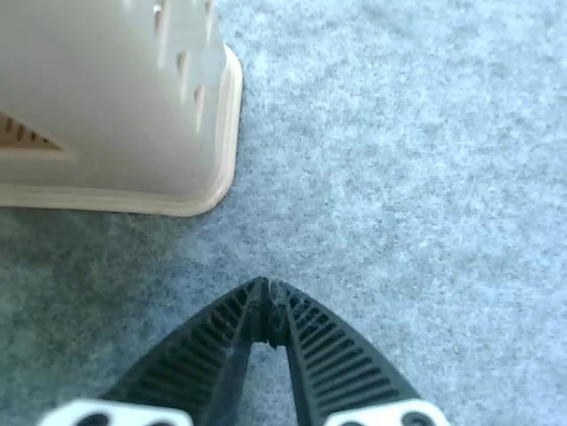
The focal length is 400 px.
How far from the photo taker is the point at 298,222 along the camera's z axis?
15.0cm

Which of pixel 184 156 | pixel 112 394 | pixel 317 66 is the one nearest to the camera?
pixel 112 394

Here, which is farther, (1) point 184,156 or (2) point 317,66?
(2) point 317,66

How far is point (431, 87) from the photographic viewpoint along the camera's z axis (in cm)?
16.1

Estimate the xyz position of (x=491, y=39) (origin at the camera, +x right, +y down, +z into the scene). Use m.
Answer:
(0.081, -0.072, 0.166)

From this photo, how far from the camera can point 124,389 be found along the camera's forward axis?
2.97 inches

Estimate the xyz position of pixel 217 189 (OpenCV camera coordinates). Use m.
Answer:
(-0.029, -0.009, 0.148)

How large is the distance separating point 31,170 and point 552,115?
18.5cm

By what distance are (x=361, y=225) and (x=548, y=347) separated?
0.077 m

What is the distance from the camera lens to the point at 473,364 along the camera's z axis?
0.456ft

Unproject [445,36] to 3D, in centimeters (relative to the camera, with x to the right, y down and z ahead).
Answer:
(6.2, -7.3, 16.6)

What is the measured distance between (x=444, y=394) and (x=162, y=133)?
0.123 meters

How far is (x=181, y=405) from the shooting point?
0.074 metres

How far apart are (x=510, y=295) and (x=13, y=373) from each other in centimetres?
17.8

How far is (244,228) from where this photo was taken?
0.149 m

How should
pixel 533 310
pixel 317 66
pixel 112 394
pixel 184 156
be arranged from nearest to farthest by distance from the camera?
pixel 112 394 → pixel 184 156 → pixel 533 310 → pixel 317 66

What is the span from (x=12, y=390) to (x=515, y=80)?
0.724 ft

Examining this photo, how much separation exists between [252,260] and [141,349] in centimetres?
4.9

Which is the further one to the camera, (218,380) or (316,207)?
(316,207)

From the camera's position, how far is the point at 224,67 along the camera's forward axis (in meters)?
0.148

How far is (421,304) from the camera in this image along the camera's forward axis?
5.64 inches

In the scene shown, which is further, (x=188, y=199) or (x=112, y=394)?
(x=188, y=199)

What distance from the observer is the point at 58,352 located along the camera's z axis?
0.140 meters
